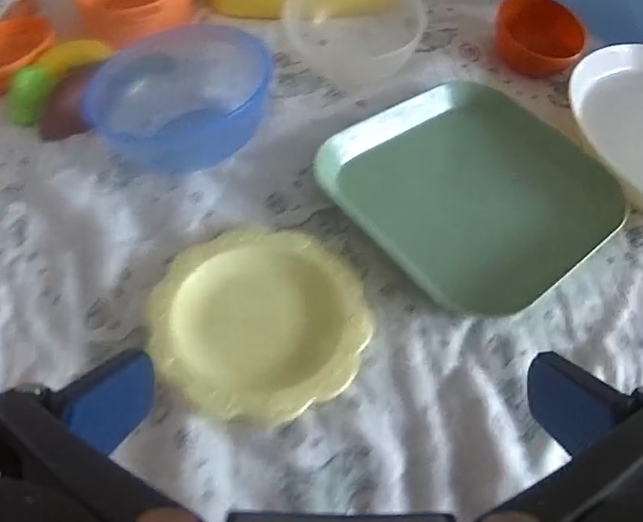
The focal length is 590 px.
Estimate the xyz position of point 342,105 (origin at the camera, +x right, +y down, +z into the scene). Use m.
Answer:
(0.013, -0.095, 0.350)

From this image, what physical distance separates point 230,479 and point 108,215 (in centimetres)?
15.6

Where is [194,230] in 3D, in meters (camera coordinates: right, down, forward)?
(-0.064, -0.015, 0.290)

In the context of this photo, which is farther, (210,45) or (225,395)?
(210,45)

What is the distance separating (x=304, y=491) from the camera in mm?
214

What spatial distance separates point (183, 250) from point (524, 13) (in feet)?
0.950

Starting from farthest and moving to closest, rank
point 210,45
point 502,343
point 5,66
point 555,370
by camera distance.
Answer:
point 5,66, point 210,45, point 502,343, point 555,370

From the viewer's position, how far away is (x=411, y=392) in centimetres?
23.9

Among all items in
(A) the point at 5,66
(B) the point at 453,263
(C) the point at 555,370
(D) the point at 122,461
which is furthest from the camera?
(A) the point at 5,66

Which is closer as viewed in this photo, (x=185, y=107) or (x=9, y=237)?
(x=9, y=237)

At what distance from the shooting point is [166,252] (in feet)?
0.925

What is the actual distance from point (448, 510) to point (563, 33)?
327mm

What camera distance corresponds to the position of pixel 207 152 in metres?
0.290

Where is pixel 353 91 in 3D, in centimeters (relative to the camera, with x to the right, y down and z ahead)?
(2.0, -10.7, 35.9)

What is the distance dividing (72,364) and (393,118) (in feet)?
0.727

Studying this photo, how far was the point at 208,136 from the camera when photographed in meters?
0.276

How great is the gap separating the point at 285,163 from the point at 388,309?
0.351 feet

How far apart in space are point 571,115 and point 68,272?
321 mm

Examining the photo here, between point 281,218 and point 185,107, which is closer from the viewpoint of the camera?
point 281,218

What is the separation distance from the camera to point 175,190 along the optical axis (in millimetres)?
308

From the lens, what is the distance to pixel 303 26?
361mm

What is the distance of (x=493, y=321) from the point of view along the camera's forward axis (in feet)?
0.856

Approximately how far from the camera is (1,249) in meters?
0.286
